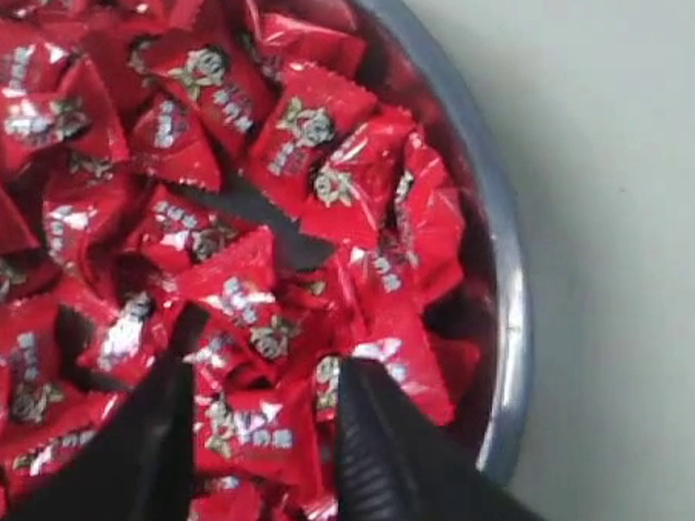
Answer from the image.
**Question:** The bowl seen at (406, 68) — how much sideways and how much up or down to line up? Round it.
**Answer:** Move 4 centimetres right and 4 centimetres up.

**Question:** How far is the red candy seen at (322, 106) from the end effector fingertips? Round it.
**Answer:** The red candy seen at (322, 106) is 11 centimetres away.

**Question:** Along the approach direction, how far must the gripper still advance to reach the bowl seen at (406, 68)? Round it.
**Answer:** 9 centimetres ahead.

